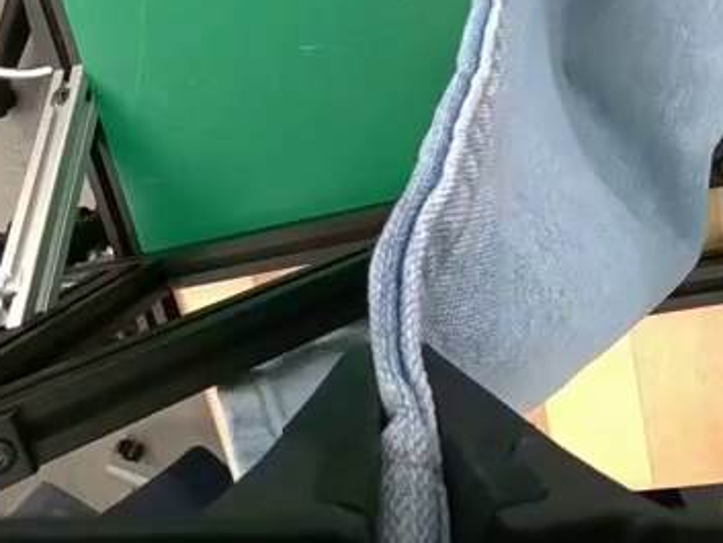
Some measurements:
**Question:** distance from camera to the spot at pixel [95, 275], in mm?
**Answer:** 335 mm

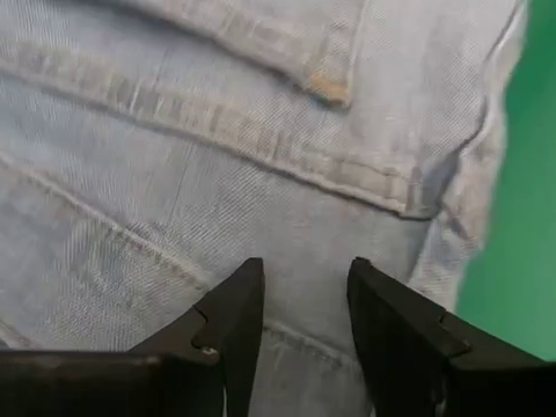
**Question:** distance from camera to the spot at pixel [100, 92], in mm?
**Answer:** 120 mm

